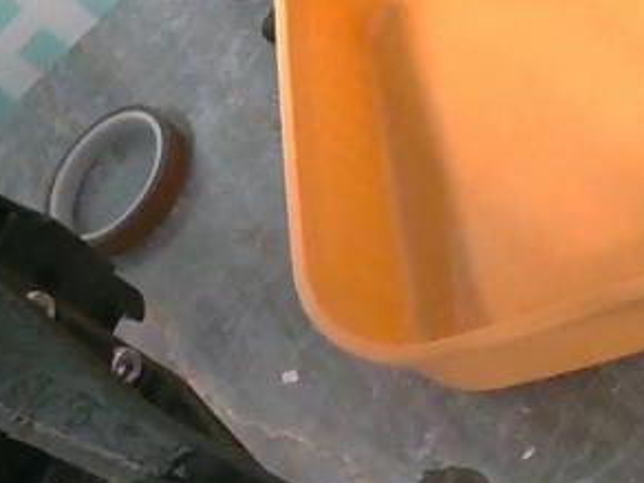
Taking the spot at pixel [596, 331] as the reference, the spot at pixel [318, 173] is farther away by three inches.
Taking the spot at pixel [329, 270] as the reference, the spot at pixel [49, 104] is farther away by ten inches.
Taking the spot at pixel [636, 466] as the reference, the spot at pixel [250, 208] is farther away by six inches.
The depth of the spot at pixel [338, 402] is thirteen inches.
